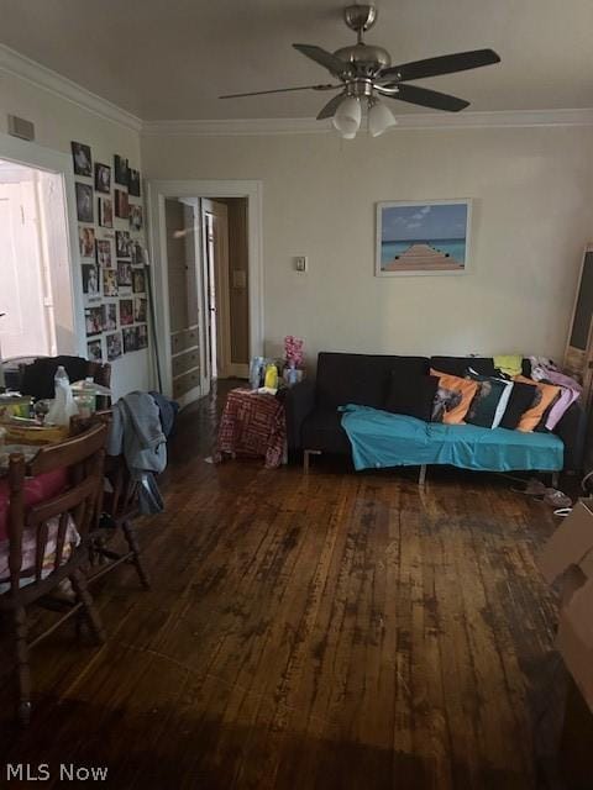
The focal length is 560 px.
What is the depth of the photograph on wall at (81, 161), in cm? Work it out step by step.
Endpoints: (80, 142), (84, 177)
Physical span ≈ 23.8 cm
Span in the image = √((84 − 80)² + (177 − 142)²) = 35 px
Depth = focal length × physical span / span in the image = 560 × 23.8 / 35 = 380.8 cm
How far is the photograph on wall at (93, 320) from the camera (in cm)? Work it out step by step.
Endpoints: (95, 306), (95, 335)
Physical span ≈ 21.5 cm
Span in the image = 335 − 306 = 29 px
Depth = focal length × physical span / span in the image = 560 × 21.5 / 29 = 415.2 cm
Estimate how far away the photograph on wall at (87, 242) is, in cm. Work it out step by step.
Endpoints: (86, 226), (87, 258)
Physical span ≈ 22.7 cm
Span in the image = √((87 − 86)² + (258 − 226)²) = 32 px
Depth = focal length × physical span / span in the image = 560 × 22.7 / 32 = 397.2 cm
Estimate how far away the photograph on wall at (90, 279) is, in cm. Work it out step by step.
Endpoints: (90, 263), (90, 296)
Physical span ≈ 23.5 cm
Span in the image = 296 − 263 = 33 px
Depth = focal length × physical span / span in the image = 560 × 23.5 / 33 = 398.8 cm
